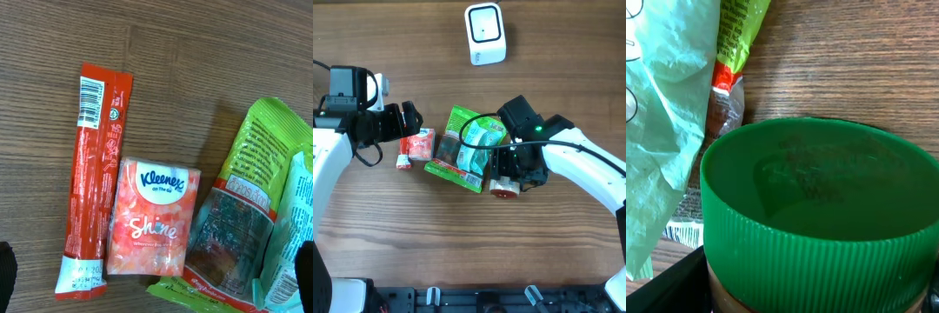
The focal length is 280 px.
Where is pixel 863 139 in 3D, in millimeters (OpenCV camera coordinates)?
(29, -6, 97)

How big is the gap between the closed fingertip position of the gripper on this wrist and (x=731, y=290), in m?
0.033

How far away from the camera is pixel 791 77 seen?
10.5 centimetres

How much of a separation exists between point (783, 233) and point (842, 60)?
6.5 cm

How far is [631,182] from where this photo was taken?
98 mm

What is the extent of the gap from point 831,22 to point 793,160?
0.157 feet

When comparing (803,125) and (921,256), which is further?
(803,125)

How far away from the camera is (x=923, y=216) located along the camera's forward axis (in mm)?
65

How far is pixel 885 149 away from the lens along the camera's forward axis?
92 mm

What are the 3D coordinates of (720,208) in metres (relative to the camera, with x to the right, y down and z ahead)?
(-0.014, 0.012, 0.068)

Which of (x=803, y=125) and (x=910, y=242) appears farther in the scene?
(x=803, y=125)

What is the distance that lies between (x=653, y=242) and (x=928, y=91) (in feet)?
0.352

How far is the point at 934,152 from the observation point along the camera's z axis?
9.7 centimetres

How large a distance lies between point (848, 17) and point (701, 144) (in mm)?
67

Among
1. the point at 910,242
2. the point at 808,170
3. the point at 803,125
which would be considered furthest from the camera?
the point at 803,125

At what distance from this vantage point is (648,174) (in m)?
0.100

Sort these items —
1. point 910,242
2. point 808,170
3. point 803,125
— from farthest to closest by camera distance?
point 803,125 → point 808,170 → point 910,242

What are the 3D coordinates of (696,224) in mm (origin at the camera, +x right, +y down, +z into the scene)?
(-37, 30, 129)

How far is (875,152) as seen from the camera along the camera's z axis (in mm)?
91

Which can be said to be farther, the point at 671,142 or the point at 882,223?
the point at 671,142

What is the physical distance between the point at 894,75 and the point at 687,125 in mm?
72

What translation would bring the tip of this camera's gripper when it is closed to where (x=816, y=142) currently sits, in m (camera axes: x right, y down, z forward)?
(0.000, -0.039, 0.001)

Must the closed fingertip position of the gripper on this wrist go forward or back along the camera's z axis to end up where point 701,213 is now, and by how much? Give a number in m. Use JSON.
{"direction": "forward", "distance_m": 0.032}

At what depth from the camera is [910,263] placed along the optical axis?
6.2 cm

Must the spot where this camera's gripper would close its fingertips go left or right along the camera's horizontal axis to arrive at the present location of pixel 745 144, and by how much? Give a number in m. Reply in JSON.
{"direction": "left", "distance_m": 0.023}

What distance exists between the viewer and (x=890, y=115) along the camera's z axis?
0.320 ft
